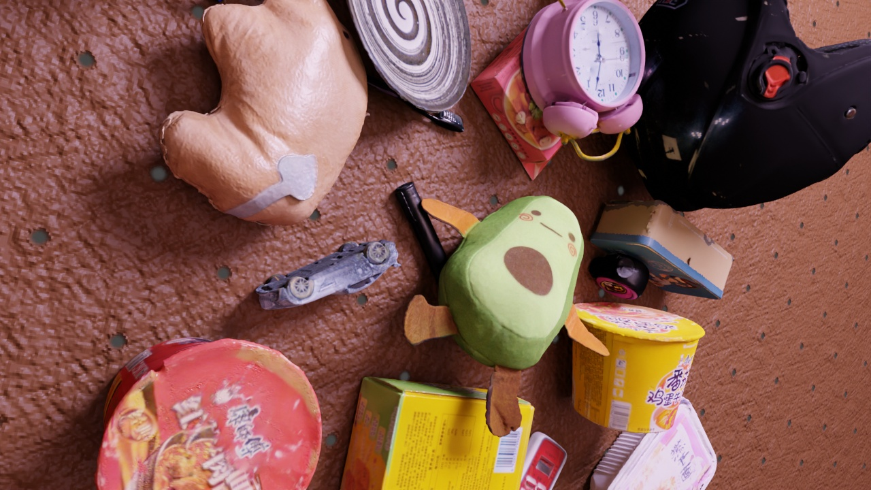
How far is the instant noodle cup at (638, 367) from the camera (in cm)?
67.7
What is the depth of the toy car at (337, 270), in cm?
51.0
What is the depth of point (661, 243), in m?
0.697
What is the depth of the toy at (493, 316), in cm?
57.4
